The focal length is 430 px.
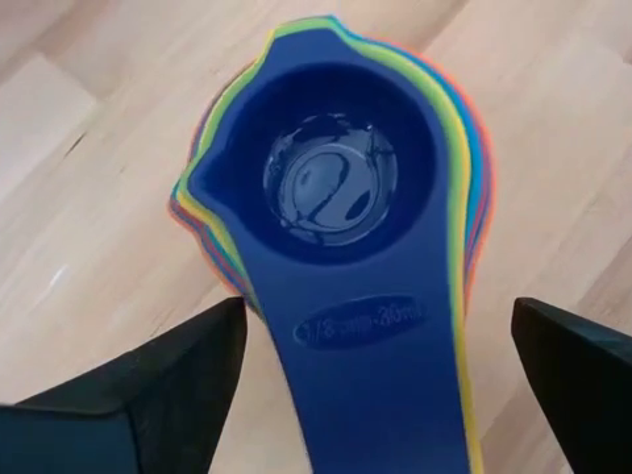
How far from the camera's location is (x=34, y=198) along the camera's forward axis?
0.18 m

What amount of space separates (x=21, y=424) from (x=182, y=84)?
16.9cm

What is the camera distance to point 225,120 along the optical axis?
10.2 centimetres

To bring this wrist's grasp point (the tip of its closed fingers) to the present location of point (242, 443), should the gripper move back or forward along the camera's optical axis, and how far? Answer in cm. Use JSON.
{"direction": "forward", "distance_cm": 4.5}

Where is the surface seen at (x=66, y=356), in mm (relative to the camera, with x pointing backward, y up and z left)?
(-165, -45, 94)

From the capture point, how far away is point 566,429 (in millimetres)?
83

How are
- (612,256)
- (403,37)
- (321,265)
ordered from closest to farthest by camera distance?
(321,265) < (612,256) < (403,37)

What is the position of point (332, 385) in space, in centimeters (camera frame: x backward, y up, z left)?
(-8.8, -3.1, -0.4)

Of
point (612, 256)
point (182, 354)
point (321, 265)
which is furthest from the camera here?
point (612, 256)

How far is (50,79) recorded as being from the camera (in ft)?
0.63

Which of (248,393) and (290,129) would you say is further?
(248,393)

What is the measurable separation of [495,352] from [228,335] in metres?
0.11

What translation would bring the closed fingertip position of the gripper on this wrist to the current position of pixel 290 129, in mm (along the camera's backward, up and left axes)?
(-2, 47, 24)

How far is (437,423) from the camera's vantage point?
0.287 feet

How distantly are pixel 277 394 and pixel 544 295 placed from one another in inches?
4.20

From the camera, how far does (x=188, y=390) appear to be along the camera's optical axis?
3.00 inches

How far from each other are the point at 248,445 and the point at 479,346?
0.09 m

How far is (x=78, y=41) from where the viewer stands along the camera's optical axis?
196 millimetres

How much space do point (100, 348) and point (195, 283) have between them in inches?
1.66

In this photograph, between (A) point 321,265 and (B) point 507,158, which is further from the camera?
(B) point 507,158

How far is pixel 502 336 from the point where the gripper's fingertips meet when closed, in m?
0.07

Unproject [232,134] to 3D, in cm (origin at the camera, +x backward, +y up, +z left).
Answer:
(-10.2, 2.4, 2.0)

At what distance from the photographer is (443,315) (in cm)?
8.8

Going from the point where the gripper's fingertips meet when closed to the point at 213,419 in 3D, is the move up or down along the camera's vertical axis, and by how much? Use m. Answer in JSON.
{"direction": "down", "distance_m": 0.017}

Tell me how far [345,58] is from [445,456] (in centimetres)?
9.3

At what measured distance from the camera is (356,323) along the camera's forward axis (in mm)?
90
